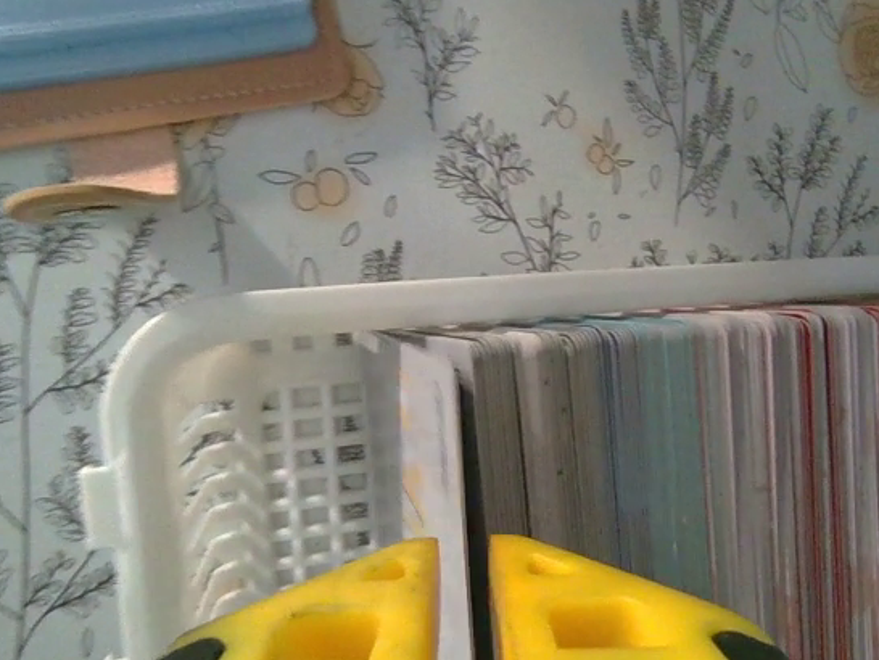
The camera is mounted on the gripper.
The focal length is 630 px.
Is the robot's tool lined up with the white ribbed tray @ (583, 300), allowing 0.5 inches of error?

no

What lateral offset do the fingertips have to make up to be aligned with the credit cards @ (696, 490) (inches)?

1.7 right

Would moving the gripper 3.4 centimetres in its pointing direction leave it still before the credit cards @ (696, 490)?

no

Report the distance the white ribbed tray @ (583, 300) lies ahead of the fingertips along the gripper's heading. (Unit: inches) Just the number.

1.8

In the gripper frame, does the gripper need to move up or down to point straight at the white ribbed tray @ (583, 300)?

up

